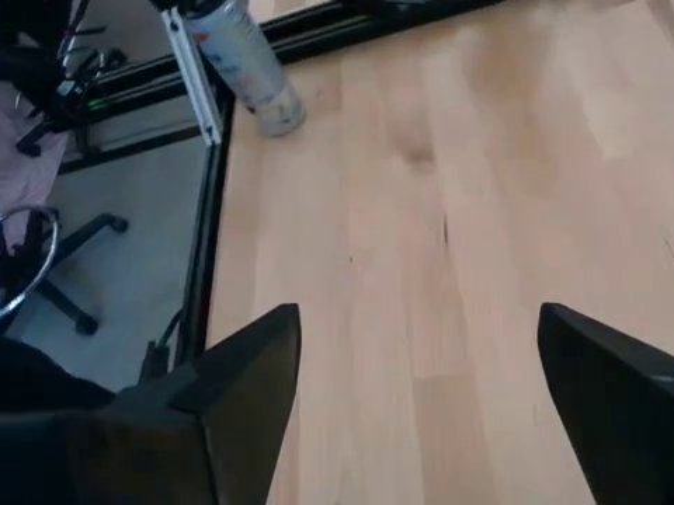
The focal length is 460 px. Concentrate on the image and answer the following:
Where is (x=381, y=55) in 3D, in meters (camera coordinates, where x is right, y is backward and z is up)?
(0.053, -0.535, 0.233)

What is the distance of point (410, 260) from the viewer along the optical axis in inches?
15.50

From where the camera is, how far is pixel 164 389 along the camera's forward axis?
0.226 ft

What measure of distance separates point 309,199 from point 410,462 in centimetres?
26.3

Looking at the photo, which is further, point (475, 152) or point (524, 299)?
point (475, 152)

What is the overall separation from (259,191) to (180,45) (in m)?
0.198

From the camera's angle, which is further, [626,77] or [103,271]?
[103,271]

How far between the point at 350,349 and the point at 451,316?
87mm

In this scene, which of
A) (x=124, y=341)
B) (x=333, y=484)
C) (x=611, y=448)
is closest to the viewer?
(x=611, y=448)

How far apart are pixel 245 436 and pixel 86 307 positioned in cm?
185.0

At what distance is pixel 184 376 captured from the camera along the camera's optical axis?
73 mm

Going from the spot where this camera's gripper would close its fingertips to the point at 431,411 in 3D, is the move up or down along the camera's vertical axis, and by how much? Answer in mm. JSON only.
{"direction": "down", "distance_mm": 98}

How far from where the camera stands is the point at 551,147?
1.296 ft

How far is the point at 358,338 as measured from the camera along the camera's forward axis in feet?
1.238

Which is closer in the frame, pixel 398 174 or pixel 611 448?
pixel 611 448

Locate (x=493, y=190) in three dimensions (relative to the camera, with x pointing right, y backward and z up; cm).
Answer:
(14.0, -39.6, 5.6)

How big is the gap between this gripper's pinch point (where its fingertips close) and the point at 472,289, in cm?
26.9

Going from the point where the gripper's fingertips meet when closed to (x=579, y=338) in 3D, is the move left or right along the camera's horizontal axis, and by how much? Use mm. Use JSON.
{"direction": "right", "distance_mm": 25}

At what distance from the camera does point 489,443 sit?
30.5 cm

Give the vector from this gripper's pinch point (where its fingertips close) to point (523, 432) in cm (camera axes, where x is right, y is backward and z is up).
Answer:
(10.6, -19.3, -10.5)

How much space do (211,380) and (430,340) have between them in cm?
30.3

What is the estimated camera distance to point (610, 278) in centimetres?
32.5

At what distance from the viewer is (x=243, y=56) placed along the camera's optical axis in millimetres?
435

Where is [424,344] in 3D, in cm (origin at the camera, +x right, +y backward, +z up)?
(7.0, -35.5, -7.2)

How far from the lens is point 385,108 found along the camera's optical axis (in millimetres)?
491

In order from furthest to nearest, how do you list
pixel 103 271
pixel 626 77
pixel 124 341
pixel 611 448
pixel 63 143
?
pixel 63 143 → pixel 103 271 → pixel 124 341 → pixel 626 77 → pixel 611 448

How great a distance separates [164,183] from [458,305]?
1.747 metres
